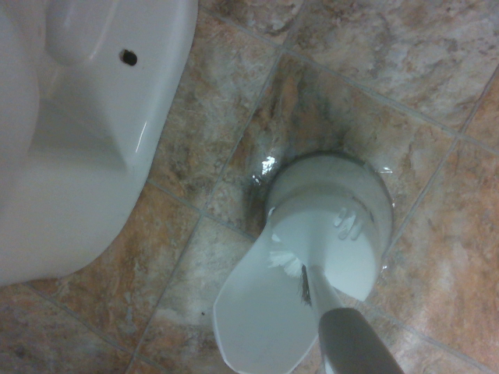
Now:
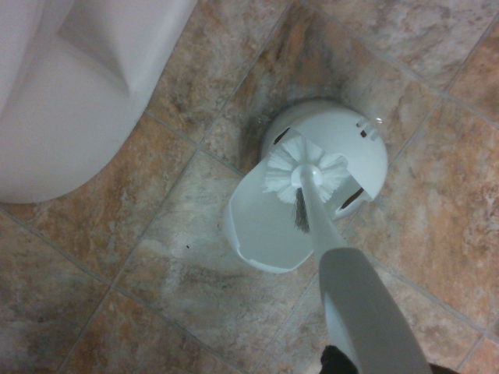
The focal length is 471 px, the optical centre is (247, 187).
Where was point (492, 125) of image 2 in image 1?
out of view
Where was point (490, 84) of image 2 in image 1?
out of view
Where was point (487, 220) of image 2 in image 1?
out of view
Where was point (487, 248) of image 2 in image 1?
out of view
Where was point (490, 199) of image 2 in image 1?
out of view
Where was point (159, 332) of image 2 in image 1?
out of view
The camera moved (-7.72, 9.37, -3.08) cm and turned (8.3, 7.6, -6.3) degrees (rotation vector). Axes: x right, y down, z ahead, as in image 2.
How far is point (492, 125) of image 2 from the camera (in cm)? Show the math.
Same point in image 1: out of view, so can't triangulate
Depth ≈ 52.2 cm
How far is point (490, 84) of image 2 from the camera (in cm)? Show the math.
Same point in image 1: out of view, so can't triangulate
Depth ≈ 51.9 cm
